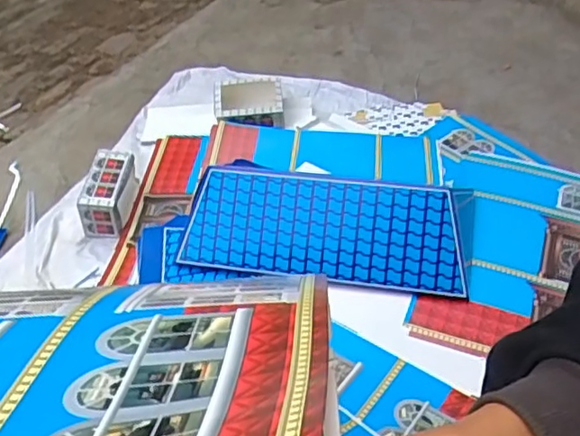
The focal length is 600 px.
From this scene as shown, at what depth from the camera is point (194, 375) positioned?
1.309ft

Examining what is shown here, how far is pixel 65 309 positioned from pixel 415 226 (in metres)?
0.67

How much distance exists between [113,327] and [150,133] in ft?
3.38

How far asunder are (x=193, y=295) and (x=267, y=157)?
0.83 meters

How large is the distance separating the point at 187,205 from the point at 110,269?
0.680ft

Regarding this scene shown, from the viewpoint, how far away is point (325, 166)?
4.363ft

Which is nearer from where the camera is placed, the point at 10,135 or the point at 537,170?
the point at 537,170

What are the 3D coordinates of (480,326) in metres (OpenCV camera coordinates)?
(0.315, 0.179, 0.988)

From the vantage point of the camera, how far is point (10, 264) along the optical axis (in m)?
1.18

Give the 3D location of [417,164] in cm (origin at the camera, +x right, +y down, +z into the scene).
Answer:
(31.0, -13.0, 145.0)

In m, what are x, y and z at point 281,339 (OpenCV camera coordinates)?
(-0.006, 0.085, 0.427)

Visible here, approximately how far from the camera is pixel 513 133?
1.41 m

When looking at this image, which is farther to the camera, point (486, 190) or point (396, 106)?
point (396, 106)

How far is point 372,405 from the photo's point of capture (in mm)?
896

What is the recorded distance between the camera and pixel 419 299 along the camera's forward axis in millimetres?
1031

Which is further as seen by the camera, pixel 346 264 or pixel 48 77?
pixel 48 77

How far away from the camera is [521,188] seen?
1226 millimetres

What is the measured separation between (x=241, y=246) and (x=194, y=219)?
0.10m

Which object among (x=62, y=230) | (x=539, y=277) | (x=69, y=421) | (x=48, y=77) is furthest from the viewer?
(x=48, y=77)

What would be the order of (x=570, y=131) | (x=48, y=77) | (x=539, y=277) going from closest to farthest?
(x=539, y=277), (x=570, y=131), (x=48, y=77)

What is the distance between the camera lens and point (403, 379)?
3.027 ft

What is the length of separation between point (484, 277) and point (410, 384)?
254 mm

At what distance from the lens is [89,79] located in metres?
1.72
